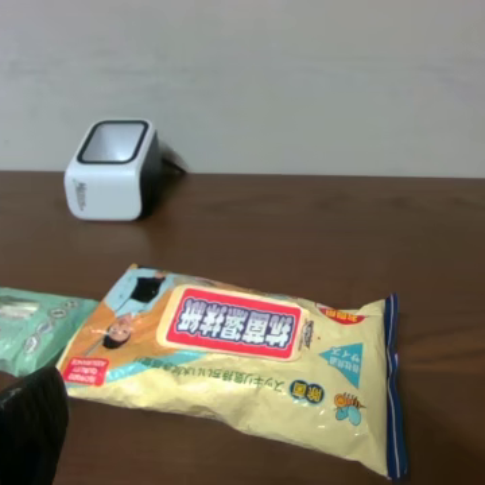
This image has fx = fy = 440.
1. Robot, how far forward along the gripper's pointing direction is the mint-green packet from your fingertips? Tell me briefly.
7.0 inches in the pointing direction.
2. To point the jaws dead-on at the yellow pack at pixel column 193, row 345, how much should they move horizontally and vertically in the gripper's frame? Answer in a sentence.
To center the yellow pack at pixel column 193, row 345 on the tool axis, the gripper moves 2.1 inches left and 4.0 inches down.
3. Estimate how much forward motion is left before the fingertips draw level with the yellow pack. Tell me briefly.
Roughly 5.8 inches.
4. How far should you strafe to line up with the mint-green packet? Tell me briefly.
7.5 inches left to line up with the mint-green packet.
